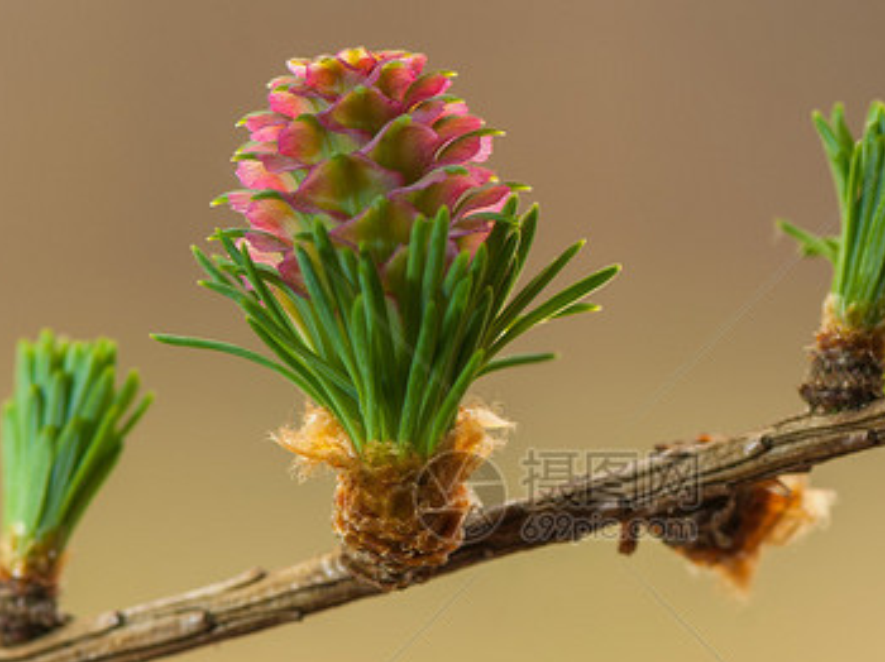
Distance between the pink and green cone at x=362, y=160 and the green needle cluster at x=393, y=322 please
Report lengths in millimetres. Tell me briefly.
It comes to 6 mm.

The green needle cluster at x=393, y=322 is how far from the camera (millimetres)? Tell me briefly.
The green needle cluster at x=393, y=322 sits about 75 mm away.

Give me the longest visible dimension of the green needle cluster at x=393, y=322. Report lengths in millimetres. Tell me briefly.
I'd guess 16 mm.

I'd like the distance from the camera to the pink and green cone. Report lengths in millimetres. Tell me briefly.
74 mm from the camera.

